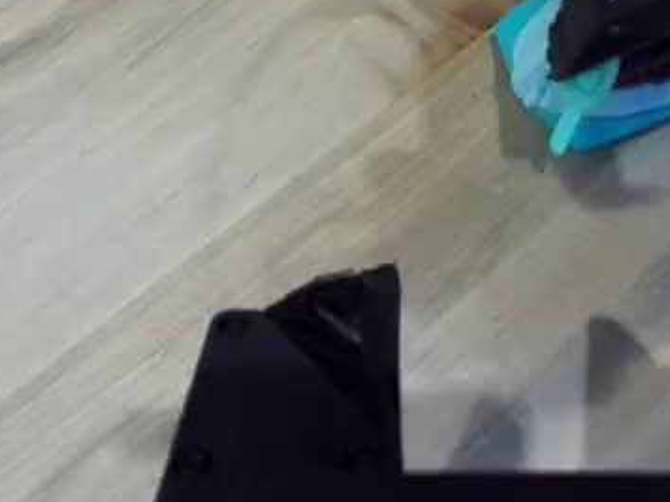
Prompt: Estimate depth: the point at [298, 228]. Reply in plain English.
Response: The range from the camera to the point at [298, 228] is 0.311 meters.

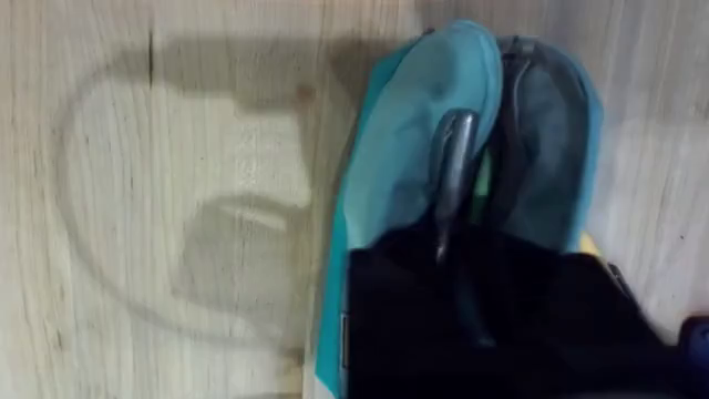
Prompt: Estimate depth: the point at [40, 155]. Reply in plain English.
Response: The range from the camera to the point at [40, 155] is 0.220 meters.

